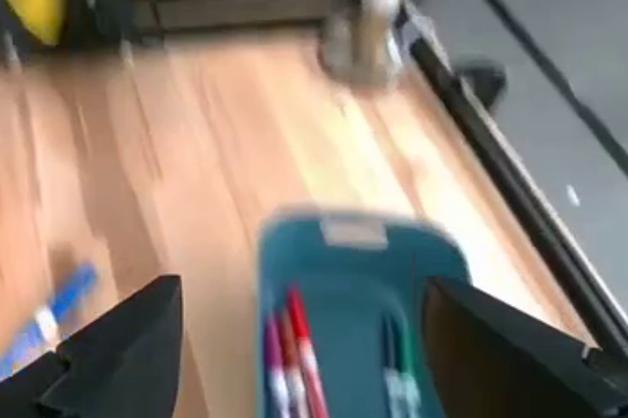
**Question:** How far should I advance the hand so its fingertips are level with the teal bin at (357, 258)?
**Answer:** 30.1 centimeters

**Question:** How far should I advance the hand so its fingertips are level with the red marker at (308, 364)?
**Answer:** 24.5 centimeters

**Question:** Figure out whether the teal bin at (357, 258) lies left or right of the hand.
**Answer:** right

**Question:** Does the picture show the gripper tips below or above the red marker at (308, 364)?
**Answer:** above

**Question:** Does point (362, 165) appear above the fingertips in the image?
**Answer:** yes

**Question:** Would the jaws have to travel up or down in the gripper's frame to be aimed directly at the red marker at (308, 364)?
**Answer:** down

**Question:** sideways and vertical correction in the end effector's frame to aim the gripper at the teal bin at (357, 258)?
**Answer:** 6.7 centimeters right, 14.3 centimeters down

